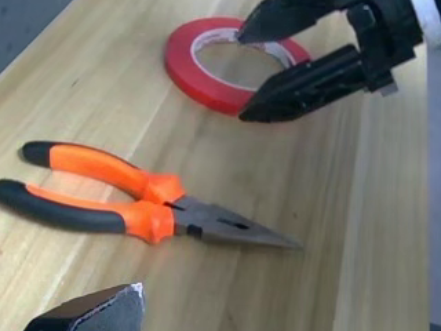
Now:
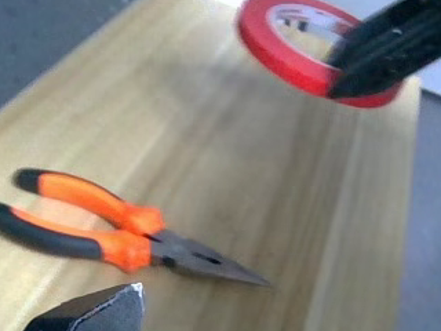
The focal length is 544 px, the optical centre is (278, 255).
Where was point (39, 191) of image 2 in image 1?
[50, 164]
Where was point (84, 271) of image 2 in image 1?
[108, 246]
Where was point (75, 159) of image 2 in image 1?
[82, 127]
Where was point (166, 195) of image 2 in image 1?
[181, 159]
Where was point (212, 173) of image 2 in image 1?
[226, 133]
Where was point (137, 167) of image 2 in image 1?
[147, 132]
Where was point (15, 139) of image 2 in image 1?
[17, 111]
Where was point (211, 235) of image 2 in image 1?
[233, 199]
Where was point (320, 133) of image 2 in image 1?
hidden
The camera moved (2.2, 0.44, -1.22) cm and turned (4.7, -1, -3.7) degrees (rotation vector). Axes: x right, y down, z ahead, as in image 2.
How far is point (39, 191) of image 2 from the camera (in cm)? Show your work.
Same point in image 1: (50, 164)
Lens distortion: small
Without the rotation = (50, 164) rotated by (-4.7, 1, 3.7) degrees = (68, 196)
Disparity in x = 68 - 39 = 29 px
Pixels from centre = 68 - 278 = -210 px
Depth = (focal length * move right - pixels from centre * move ahead) / disparity = (544 * 2.2 - (-210) * (-1.22)) / 29 = (1196.8 - 256.2) / 29 = 940.6 / 29 = 32.4 cm
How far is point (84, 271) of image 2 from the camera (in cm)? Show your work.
Same point in image 1: (108, 246)
Lens distortion: small
Without the rotation = (108, 246) rotated by (-4.7, 1, 3.7) degrees = (118, 280)
Disparity in x = 118 - 84 = 34 px
Pixels from centre = 118 - 278 = -160 px
Depth = (focal length * move right - pixels from centre * move ahead) / disparity = (544 * 2.2 - (-160) * (-1.22)) / 34 = (1196.8 - 195.2) / 34 = 1001.6 / 34 = 29.5 cm
